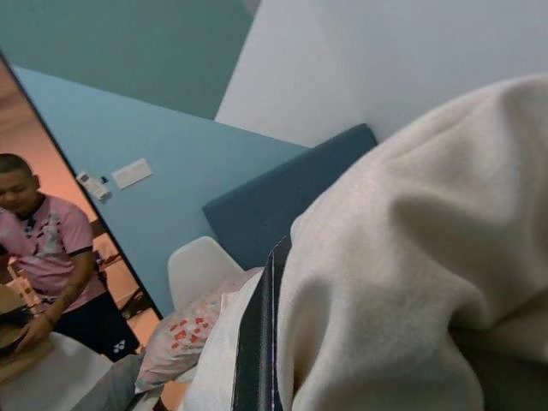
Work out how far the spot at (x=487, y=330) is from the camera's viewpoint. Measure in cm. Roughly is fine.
7 centimeters

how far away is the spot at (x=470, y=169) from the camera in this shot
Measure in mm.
64 millimeters

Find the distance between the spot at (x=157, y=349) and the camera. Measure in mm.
1196 millimeters

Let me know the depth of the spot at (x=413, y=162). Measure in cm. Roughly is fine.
7 centimeters

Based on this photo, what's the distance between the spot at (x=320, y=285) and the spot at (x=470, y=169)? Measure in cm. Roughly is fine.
3 centimeters

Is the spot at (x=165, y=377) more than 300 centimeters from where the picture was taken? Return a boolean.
false

